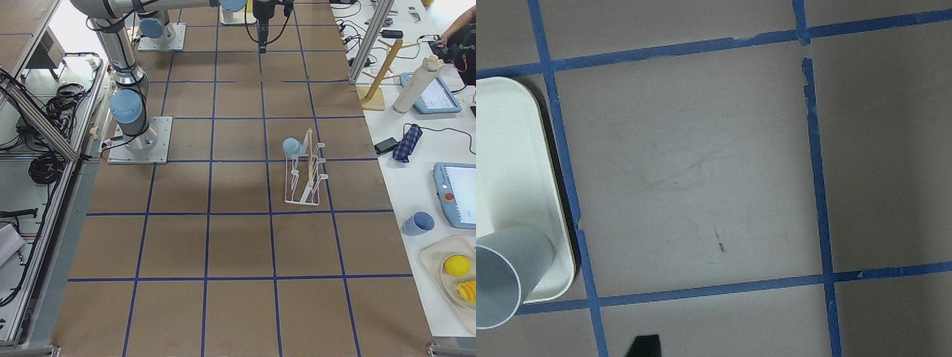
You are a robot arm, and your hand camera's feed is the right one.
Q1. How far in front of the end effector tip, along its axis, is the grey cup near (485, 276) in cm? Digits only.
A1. 29.7

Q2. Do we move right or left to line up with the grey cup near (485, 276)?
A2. left

